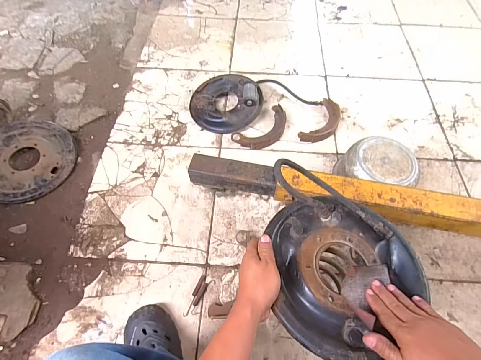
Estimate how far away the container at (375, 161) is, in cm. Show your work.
Edge pixels: (337, 160), (419, 173)
Actual size across the view: about 25.9 cm
Apparent size = sqrt((419 - 337)^2 + (173 - 160)^2) = 83 px
Focal length: about 280 px
Depth = focal length * actual size / apparent size = 280 * 25.9 / 83 = 87.4 cm
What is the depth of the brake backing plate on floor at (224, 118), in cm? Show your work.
Edge pixels: (189, 104), (262, 104)
Actual size across the view: about 27.6 cm
Apparent size = 262 - 189 = 73 px
Depth = focal length * actual size / apparent size = 280 * 27.6 / 73 = 105.9 cm
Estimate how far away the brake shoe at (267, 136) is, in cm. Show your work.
Edge pixels: (234, 142), (283, 108)
Actual size across the view: about 21.5 cm
Apparent size = sqrt((283 - 234)^2 + (142 - 108)^2) = 60 px
Depth = focal length * actual size / apparent size = 280 * 21.5 / 60 = 100.3 cm
